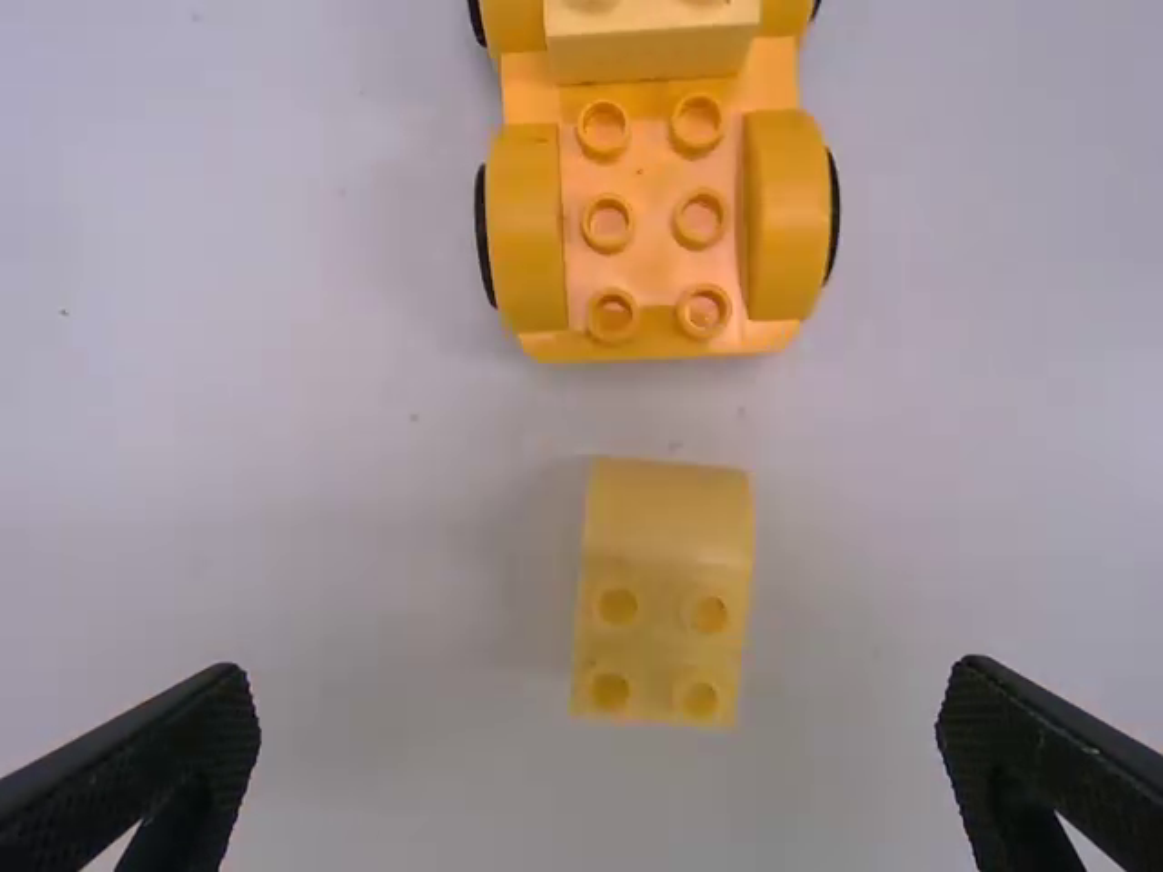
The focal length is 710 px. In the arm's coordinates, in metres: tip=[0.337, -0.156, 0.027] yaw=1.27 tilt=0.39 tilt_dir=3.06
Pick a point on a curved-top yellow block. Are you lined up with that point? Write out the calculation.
Curved-top yellow block: pixel (662, 589)
Spot straight below the gripper: (619, 611)
Gap right in the image ≈ 0.008 m
Gap up in the image ≈ 0.004 m
Image right, in the arm's axes = (cos(yaw), sin(yaw)) = (cos(1.27), sin(1.27)) = (0.296, 0.955)
Image up, in the arm's axes = (-sin(yaw), cos(yaw)) = (-0.955, 0.296)
Move = gap right × image right + gap up × image up = 0.008 × (0.296, 0.955) + 0.004 × (-0.955, 0.296) = (-0.001, 0.009) m
New position = tip + move = (0.337, -0.156) + (-0.001, 0.009) = (0.336, -0.147) m
Distance to move = √((-0.001)² + 0.009²) = 0.009 m
Lined up (within 0.02 m)? 0.009 < 0.02, so yes
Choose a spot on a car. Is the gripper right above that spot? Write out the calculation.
Car: pixel (655, 237)
Spot straight below the gripper: (619, 611)
Gap right in the image ≈ 0.007 m
Gap up in the image ≈ 0.067 m
Image right, in the arm's axes = (cos(yaw), sin(yaw)) = (cos(1.27), sin(1.27)) = (0.296, 0.955)
Image up, in the arm's axes = (-sin(yaw), cos(yaw)) = (-0.955, 0.296)
Move = gap right × image right + gap up × image up = 0.007 × (0.296, 0.955) + 0.067 × (-0.955, 0.296) = (-0.062, 0.027) m
New position = tip + move = (0.337, -0.156) + (-0.062, 0.027) = (0.275, -0.129) m
Distance to move = √((-0.062)² + 0.027²) = 0.068 m
Lined up (within 0.02 m)? 0.068 ≥ 0.02, so no
